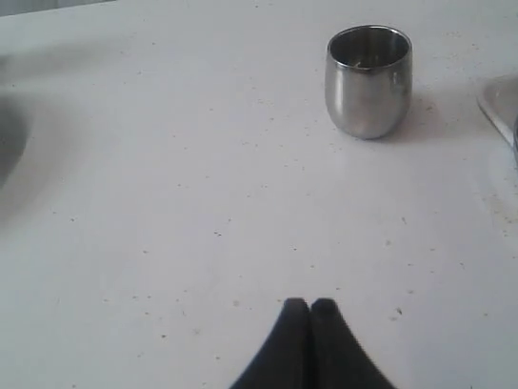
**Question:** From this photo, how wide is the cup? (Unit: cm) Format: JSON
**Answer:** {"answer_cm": 7.4}

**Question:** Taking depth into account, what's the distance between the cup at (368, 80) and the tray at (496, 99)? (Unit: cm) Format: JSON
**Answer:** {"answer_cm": 13.5}

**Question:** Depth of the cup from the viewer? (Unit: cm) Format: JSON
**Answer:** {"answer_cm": 38.2}

